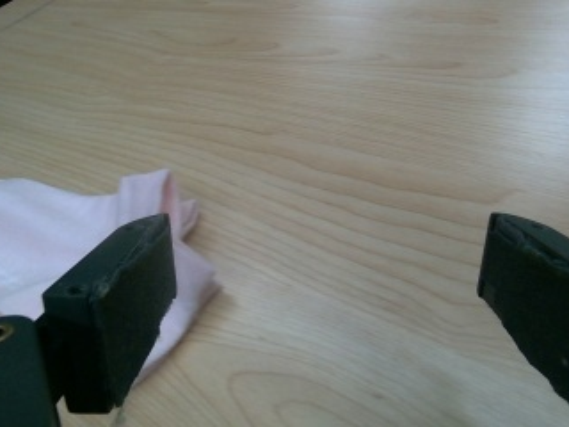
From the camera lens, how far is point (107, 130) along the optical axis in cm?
27.1

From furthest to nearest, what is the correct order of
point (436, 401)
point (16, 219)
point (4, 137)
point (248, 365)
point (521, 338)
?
point (4, 137) → point (16, 219) → point (248, 365) → point (436, 401) → point (521, 338)

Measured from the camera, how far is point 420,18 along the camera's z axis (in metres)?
0.286

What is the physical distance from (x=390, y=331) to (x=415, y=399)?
0.025 meters

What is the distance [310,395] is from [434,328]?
0.052 m

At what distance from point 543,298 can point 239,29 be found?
324 millimetres

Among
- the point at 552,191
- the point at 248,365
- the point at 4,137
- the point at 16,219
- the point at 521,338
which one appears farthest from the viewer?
the point at 4,137

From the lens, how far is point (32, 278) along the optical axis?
0.193m

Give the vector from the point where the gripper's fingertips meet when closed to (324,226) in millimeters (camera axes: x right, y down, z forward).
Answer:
(7, 0, 70)

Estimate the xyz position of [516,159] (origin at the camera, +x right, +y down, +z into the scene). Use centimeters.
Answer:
(11.4, -2.7, 18.5)

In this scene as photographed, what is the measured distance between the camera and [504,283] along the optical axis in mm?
84

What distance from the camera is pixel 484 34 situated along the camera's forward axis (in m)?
0.257

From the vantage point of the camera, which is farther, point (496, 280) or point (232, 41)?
point (232, 41)

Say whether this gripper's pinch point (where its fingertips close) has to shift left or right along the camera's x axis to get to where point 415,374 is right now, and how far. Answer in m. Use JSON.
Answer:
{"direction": "right", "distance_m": 0.034}

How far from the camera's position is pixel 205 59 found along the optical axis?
0.308 meters

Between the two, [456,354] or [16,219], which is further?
[16,219]

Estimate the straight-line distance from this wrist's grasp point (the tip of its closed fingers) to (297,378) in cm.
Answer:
6.2

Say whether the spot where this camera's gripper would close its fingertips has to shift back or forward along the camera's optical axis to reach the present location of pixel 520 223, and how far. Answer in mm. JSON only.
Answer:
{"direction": "back", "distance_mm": 28}

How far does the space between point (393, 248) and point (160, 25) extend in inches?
12.69

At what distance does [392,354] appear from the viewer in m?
0.140

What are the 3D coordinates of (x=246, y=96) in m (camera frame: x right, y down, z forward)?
(-0.026, -0.079, 0.263)

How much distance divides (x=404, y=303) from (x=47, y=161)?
244 millimetres

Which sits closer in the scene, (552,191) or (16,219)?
(552,191)

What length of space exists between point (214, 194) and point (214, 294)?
0.061 m

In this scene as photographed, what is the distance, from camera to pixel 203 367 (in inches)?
5.96

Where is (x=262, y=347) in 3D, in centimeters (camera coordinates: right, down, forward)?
(-0.9, 5.3, 15.2)

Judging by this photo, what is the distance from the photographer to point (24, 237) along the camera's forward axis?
0.692 feet
